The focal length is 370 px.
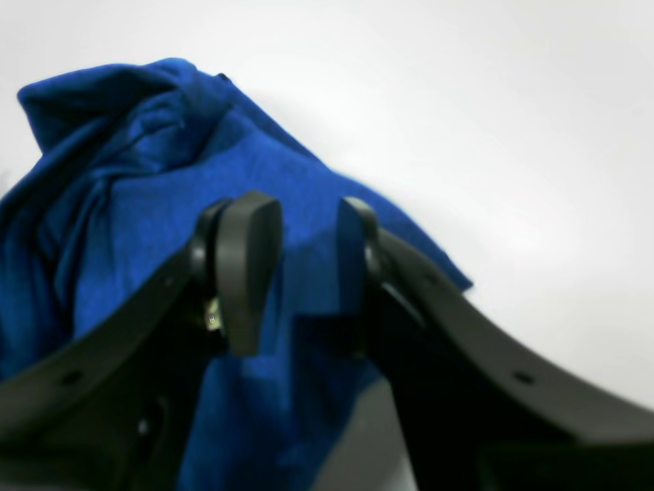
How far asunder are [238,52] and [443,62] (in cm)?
9.8

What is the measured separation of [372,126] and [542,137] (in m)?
0.064

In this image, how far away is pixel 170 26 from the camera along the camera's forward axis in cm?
20.3

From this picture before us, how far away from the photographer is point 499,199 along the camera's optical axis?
0.462 ft

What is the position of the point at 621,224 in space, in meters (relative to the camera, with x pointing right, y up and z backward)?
(0.101, 0.007, -0.129)

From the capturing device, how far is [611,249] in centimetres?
12.9

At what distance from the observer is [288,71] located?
174 mm

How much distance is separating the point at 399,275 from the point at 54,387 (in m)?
0.065

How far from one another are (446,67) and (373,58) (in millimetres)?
31

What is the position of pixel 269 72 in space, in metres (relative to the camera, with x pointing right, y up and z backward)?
(-0.027, 0.082, -0.177)

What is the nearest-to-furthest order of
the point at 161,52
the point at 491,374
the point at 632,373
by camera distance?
the point at 491,374 < the point at 632,373 < the point at 161,52

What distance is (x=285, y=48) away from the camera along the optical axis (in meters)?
0.176

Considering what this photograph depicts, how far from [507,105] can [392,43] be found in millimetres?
56

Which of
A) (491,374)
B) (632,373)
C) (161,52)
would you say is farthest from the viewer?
(161,52)

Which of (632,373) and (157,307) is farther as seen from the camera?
(632,373)

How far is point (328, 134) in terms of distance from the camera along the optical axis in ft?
0.536

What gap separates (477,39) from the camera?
151mm

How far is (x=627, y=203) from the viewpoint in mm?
129

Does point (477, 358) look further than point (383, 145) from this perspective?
No

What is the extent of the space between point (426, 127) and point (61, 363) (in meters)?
0.141

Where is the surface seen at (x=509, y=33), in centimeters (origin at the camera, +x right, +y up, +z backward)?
(7.2, 8.4, -14.8)

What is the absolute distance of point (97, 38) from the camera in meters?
0.220

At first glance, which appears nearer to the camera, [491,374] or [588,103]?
[491,374]
